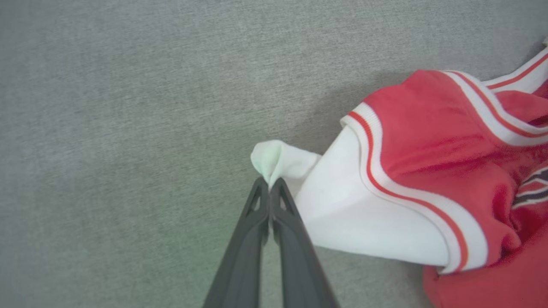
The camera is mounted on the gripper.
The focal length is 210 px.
**Question:** Looking at this photo, what's the depth of the point at (349, 140)?
A: 3 in
B: 5 in
**Answer:** B

**Question:** Looking at this photo, what's the depth of the point at (428, 27)?
A: 7 in
B: 2 in
C: 3 in
D: 1 in
**Answer:** A

**Question:** Looking at this photo, what's the depth of the point at (364, 130)?
A: 5 in
B: 3 in
C: 8 in
D: 2 in
**Answer:** A

**Question:** Looking at this photo, what's the depth of the point at (374, 13)?
A: 14 in
B: 30 in
C: 3 in
D: 7 in
**Answer:** D

**Question:** Looking at this photo, what's the depth of the point at (63, 26)?
A: 6 in
B: 20 in
C: 3 in
D: 11 in
**Answer:** A

**Question:** Looking at this photo, what's the depth of the point at (93, 262)?
A: 2 in
B: 3 in
C: 1 in
D: 5 in
**Answer:** D

**Question:** Camera-to-point at (294, 33) range?
A: 11 in
B: 6 in
**Answer:** B

**Question:** Can you estimate how far the point at (349, 140) is from the point at (63, 26)?
A: 9 in
B: 13 in
**Answer:** A

